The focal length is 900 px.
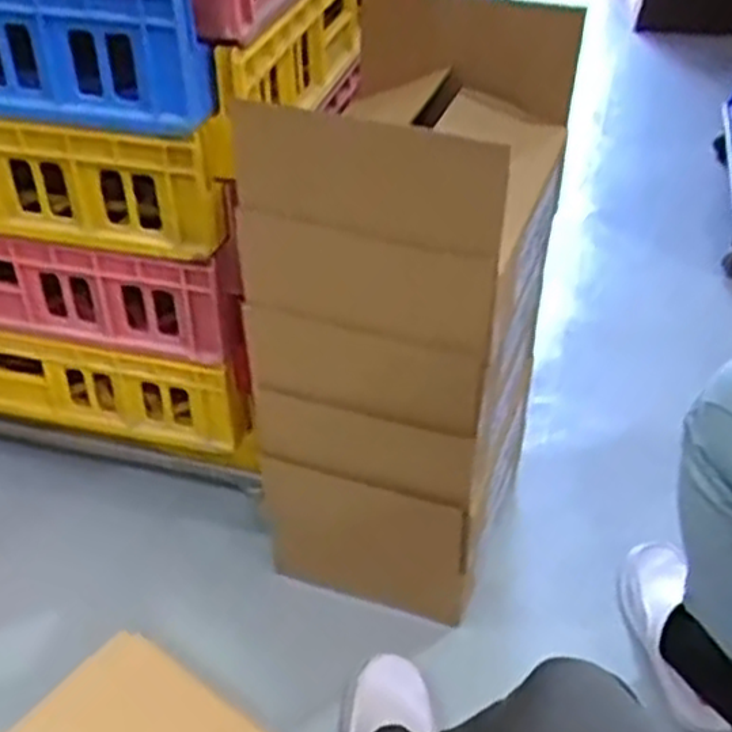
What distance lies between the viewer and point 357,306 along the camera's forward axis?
2.989 feet

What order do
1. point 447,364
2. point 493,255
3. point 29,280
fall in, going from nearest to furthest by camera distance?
1. point 493,255
2. point 447,364
3. point 29,280

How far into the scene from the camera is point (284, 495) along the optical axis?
44.98 inches

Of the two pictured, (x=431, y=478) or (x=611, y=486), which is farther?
(x=611, y=486)

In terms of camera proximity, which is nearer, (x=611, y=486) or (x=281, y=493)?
(x=281, y=493)

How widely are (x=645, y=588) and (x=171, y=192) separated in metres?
0.799

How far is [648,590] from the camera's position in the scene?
1204 mm

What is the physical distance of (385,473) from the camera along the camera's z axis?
1055mm

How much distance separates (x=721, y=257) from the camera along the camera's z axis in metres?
1.825

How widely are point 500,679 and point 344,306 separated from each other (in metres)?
0.585

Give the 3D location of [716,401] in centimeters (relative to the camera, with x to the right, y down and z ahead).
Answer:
(33.9, 3.4, 87.2)

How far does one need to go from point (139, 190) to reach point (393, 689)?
26.32 inches

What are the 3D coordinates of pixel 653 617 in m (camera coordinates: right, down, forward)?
(0.362, 0.316, 1.123)

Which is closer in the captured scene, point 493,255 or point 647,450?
point 493,255

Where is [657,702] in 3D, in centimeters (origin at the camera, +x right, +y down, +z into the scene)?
(36.0, 41.5, 109.6)

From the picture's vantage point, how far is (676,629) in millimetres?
1109

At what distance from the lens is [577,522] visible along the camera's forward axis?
132.8 centimetres

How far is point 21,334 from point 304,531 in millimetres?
449

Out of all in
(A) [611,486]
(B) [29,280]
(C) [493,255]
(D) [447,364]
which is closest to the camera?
(C) [493,255]

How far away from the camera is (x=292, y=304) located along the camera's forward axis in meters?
0.947

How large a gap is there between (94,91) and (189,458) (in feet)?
1.710

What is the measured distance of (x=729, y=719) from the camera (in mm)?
1059

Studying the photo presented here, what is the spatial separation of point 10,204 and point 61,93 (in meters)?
0.168
